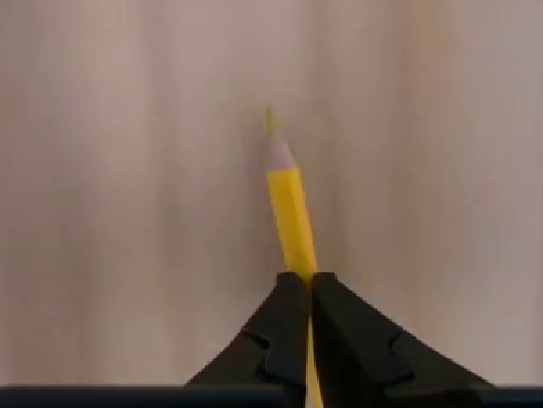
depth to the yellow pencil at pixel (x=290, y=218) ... 4.1 in
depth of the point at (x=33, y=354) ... 4.6 in
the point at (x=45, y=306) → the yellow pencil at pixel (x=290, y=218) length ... 2.6 in
